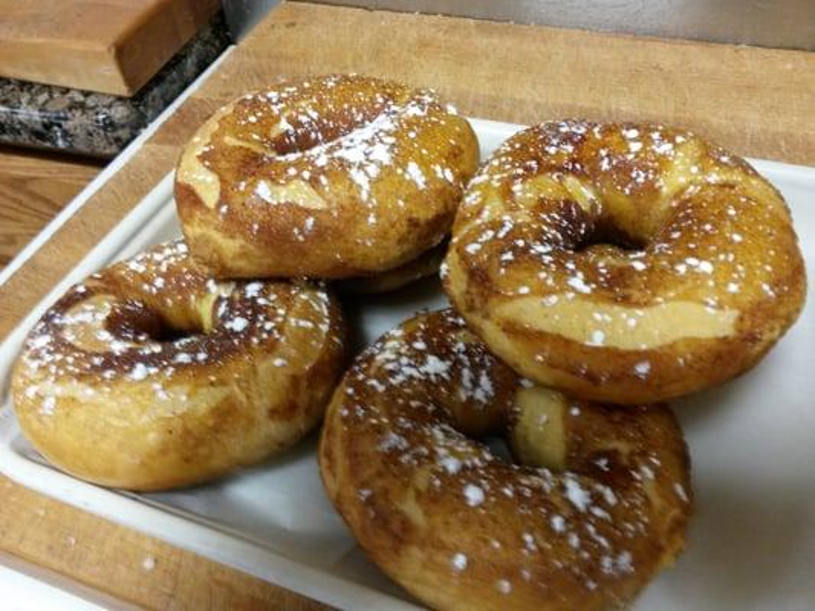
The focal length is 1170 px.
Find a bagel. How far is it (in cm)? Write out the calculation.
Position in the image: (623, 261)
Opposite edges: (451, 240), (803, 286)
Apparent size = √((803 − 451)² + (286 − 240)²) = 355 px
Physical size ≈ 10.8 cm
Distance = focal length × physical size / apparent size = 1170 × 10.8 / 355 = 35.6 cm
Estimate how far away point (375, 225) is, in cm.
38.8
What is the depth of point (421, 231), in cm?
39.8
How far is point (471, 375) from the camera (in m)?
0.383
